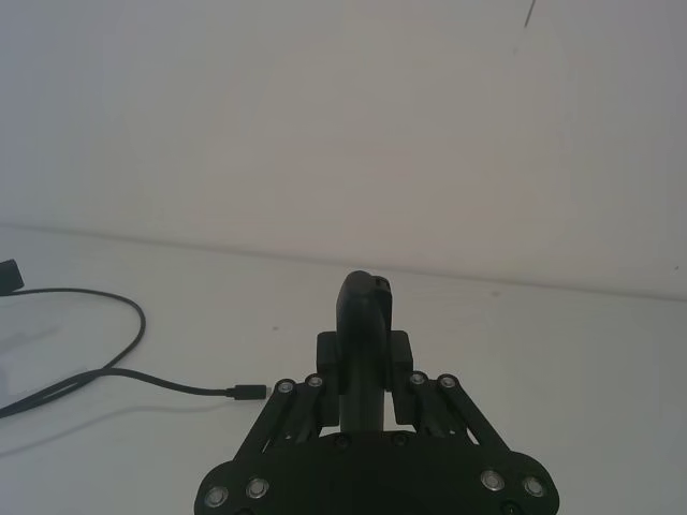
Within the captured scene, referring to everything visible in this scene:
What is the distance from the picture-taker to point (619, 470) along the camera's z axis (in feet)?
0.964

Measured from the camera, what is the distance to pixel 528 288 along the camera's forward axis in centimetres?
47.5

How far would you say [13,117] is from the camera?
557 mm

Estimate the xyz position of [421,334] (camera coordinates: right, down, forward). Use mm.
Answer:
(73, 74, 405)

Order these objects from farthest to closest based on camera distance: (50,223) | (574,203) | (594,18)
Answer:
(50,223)
(574,203)
(594,18)

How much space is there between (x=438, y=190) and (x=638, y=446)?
33.0 centimetres

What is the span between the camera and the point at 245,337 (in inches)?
15.36

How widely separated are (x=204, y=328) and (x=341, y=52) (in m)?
0.329

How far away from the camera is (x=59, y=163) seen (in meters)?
0.579

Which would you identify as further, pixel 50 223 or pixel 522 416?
pixel 50 223

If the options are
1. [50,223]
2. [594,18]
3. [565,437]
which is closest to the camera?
[565,437]

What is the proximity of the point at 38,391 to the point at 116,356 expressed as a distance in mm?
59

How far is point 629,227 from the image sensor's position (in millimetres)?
520

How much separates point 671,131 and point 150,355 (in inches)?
22.82

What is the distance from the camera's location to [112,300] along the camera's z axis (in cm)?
43.6

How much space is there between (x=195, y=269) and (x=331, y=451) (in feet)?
1.377

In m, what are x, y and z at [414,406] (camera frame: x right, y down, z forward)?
(0.024, 0.051, 0.143)

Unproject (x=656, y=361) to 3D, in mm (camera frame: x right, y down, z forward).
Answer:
(287, 96, 386)

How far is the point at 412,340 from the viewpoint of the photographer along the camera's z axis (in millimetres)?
397

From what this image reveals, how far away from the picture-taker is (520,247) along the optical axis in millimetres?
547

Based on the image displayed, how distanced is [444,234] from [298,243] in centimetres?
19.7

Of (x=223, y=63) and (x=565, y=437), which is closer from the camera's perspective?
(x=565, y=437)

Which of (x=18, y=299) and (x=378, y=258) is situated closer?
(x=18, y=299)
